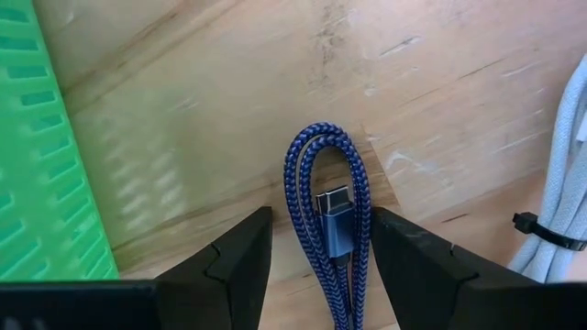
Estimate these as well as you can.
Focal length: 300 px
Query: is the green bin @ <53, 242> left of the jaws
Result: Yep.
